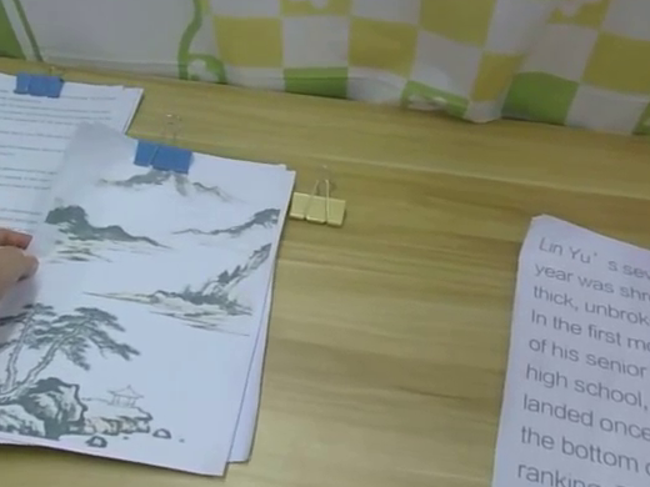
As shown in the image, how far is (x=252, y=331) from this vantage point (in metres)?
0.502

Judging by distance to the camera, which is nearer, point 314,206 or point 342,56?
point 314,206

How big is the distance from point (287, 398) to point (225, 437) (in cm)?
5.5

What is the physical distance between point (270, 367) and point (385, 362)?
9.2 cm

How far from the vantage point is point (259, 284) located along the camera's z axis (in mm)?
525

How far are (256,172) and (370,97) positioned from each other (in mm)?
186

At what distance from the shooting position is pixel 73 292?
50.4cm

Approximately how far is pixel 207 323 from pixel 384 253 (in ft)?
0.562

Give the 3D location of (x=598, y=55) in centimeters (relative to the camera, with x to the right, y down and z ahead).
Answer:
(27.6, -21.0, 59.5)

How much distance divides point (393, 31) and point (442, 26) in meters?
0.056

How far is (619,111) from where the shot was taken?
2.127 feet

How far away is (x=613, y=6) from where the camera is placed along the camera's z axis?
55.3cm

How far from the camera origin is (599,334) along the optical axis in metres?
0.524

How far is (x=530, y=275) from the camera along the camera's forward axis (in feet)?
1.799

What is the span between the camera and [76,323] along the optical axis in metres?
0.487

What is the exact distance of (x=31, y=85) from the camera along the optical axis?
2.166 feet

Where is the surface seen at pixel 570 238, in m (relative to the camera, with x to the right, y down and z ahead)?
(0.227, -0.007, 0.571)

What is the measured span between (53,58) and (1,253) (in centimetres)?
33.6

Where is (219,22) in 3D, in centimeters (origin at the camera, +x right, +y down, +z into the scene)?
(-11.3, -26.1, 62.7)
